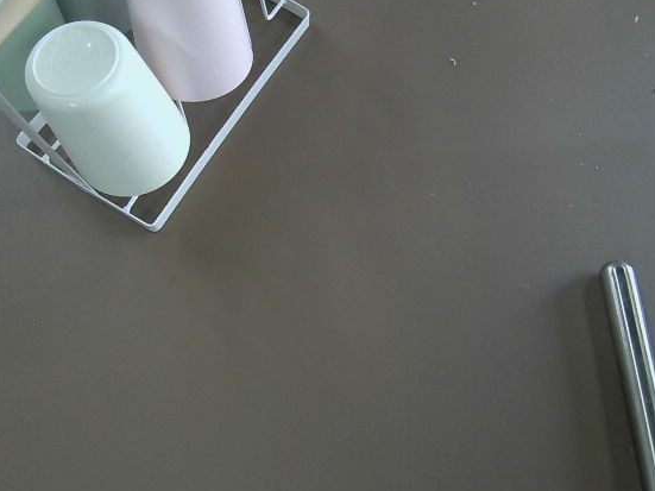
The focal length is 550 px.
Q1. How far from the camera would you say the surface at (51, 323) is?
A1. Around 40.5cm

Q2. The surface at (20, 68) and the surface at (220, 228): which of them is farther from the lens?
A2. The surface at (220, 228)

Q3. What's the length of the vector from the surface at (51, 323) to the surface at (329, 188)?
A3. Around 23.4cm

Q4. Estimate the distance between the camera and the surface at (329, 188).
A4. Around 44.5cm

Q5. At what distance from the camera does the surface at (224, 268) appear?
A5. Around 42.3cm

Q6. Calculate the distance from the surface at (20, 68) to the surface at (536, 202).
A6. Around 37.7cm

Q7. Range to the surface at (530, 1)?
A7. Around 50.3cm

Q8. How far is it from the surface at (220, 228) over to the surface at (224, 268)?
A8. Around 3.2cm

